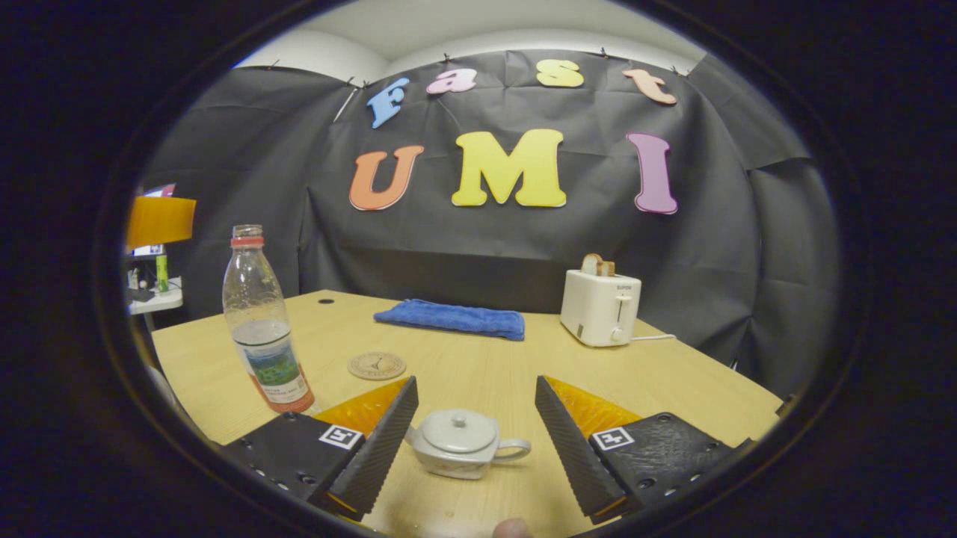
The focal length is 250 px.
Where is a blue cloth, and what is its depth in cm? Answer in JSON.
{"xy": [423, 314], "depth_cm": 59.0}
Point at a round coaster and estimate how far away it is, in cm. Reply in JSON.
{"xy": [377, 365], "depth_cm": 35.2}
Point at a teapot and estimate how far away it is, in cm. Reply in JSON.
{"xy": [457, 443], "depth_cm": 13.2}
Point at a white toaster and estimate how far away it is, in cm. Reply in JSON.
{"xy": [599, 300], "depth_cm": 47.0}
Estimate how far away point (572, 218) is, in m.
0.680
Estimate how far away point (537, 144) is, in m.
0.674
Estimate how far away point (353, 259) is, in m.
0.977
